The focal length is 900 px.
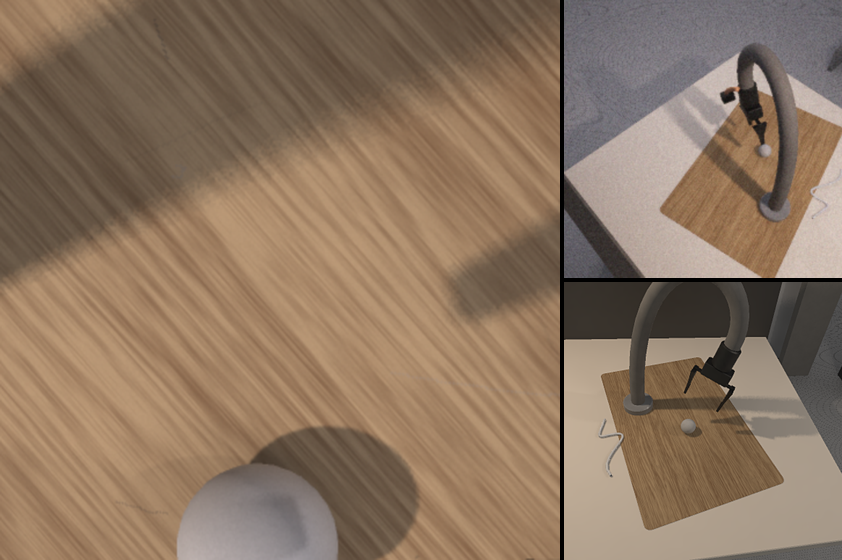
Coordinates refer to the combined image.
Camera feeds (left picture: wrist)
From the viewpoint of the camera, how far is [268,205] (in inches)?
9.54

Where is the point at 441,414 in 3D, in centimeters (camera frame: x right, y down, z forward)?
(4.3, 3.6, 24.1)

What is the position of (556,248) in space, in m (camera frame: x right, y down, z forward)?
(0.069, -0.008, 0.225)

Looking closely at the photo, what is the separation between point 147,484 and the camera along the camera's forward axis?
0.883ft

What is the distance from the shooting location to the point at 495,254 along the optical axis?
0.752ft

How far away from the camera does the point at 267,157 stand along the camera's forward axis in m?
0.24

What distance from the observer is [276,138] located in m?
0.24

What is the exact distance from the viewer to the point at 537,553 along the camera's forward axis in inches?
9.52

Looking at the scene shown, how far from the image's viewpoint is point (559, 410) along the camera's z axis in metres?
0.23

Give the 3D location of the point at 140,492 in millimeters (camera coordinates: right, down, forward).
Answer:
(-42, 64, 270)

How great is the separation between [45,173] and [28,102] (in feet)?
0.07

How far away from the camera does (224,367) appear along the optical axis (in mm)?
255

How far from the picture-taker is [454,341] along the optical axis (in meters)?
0.24
